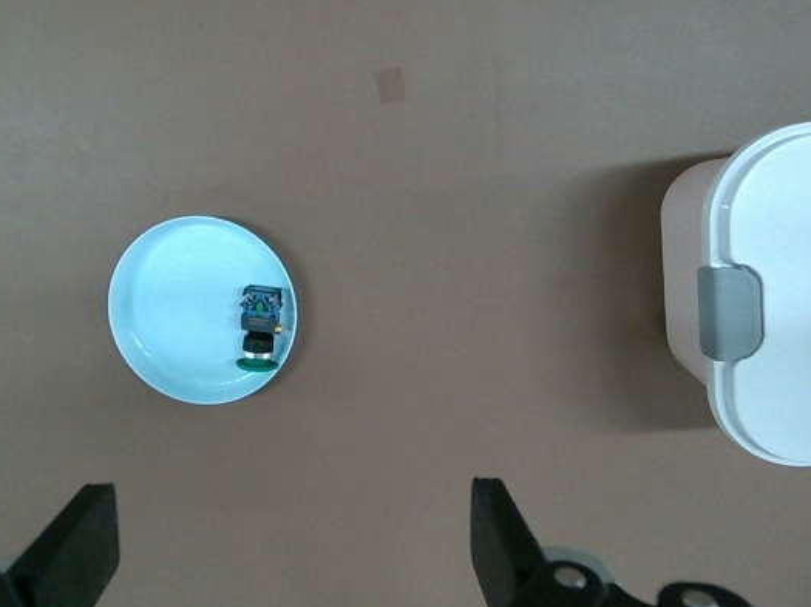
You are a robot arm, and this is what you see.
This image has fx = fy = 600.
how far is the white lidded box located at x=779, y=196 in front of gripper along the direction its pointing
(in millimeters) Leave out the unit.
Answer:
229
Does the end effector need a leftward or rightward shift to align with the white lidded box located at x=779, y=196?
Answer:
right
